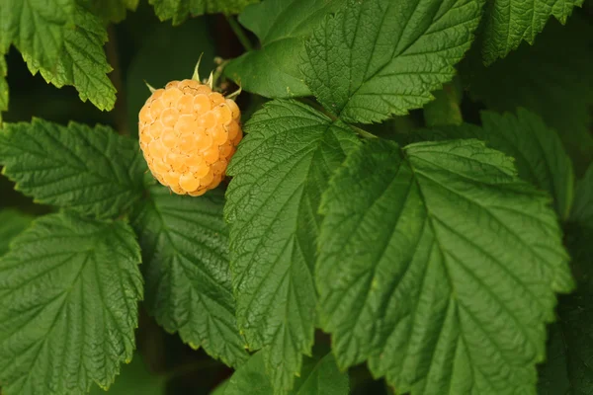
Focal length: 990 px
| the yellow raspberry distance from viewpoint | 0.18m. |
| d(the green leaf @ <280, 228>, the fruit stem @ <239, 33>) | 0.06m. |
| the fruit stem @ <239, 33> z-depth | 0.21m. |
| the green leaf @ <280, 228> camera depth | 0.17m. |
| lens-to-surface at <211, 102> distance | 0.18m. |
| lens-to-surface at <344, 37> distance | 0.17m. |
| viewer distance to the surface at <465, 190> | 0.16m. |
